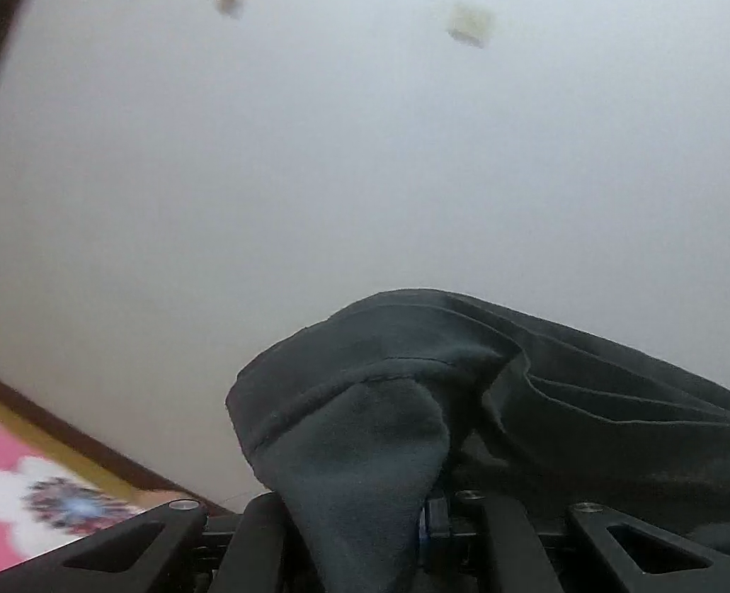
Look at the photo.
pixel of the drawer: no drawer visible
point (x=179, y=381) depth value: 4.3 feet
d(point (x=67, y=171), point (x=135, y=462)): 3.0 feet
